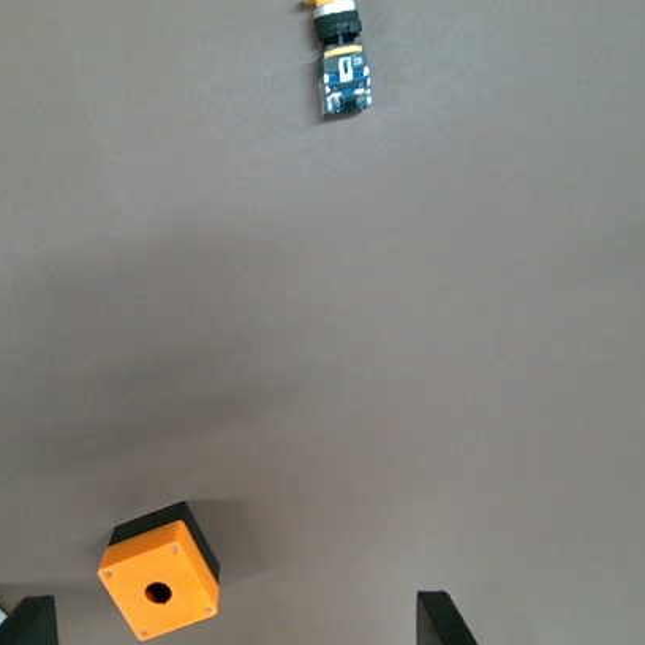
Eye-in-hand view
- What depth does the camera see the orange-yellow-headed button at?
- About 48.7cm.
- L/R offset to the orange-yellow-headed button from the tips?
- Left: 8.1cm.
